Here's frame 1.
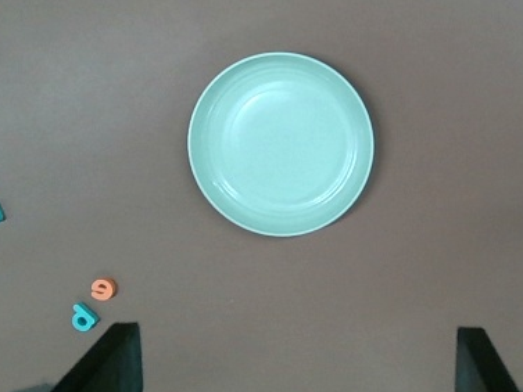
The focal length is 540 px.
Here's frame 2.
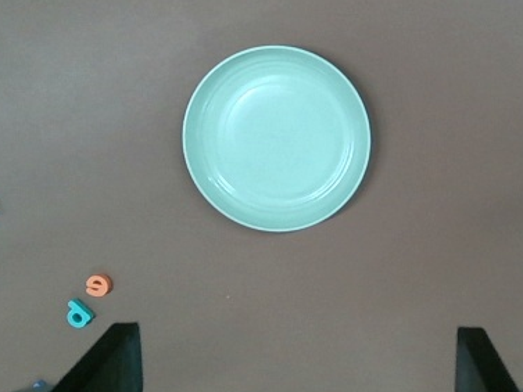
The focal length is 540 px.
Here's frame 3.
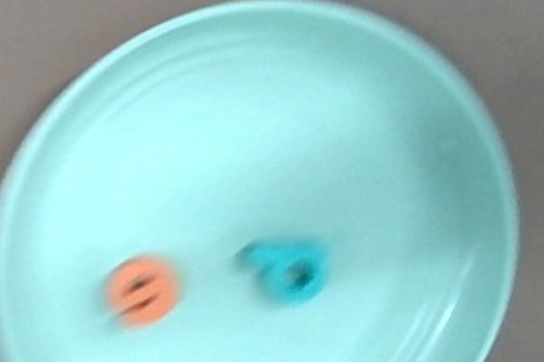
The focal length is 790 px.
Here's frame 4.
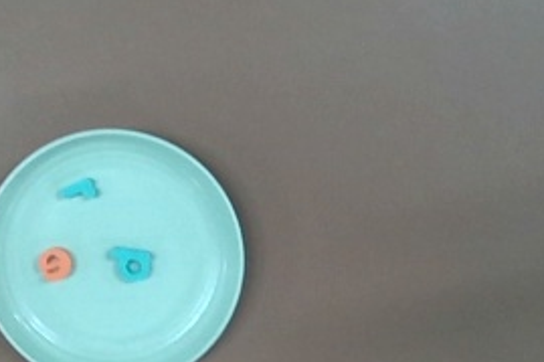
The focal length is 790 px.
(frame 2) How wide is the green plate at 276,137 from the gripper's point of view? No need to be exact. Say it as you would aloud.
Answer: twenty centimetres
